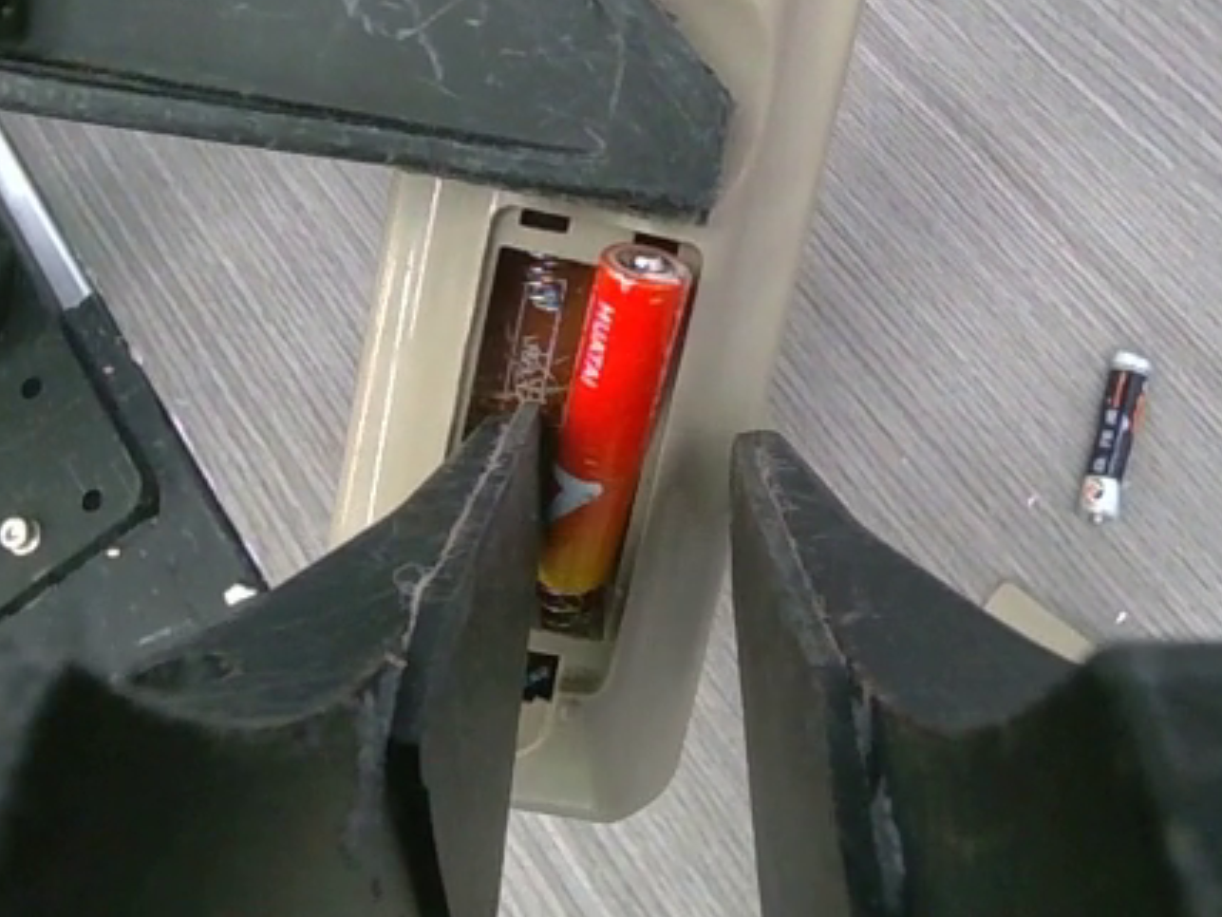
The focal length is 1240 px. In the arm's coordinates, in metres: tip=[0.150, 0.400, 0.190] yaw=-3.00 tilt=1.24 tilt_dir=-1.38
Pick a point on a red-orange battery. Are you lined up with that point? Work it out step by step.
Red-orange battery: at (636, 306)
Where the gripper would land if lowered straight down: (631, 450)
Error right in the image: about 0.004 m
Error up in the image: about 0.012 m
Image right, in the arm's axes = (cos(yaw), sin(yaw)) = (cos(-3.00), sin(-3.00)) = (-0.990, -0.141)
Image up, in the arm's axes = (-sin(yaw), cos(yaw)) = (0.141, -0.990)
Move = error right * image right + error up * image up = 0.004 * (-0.990, -0.141) + 0.012 * (0.141, -0.990) = (-0.002, -0.012) m
Goal = tip + move = (0.150, 0.400) + (-0.002, -0.012) = (0.148, 0.388) m
Distance to move = sqrt((-0.002)^2 + (-0.012)^2) = 0.012 m
Lined up (within 0.02 m)? 0.012 < 0.02, so yes
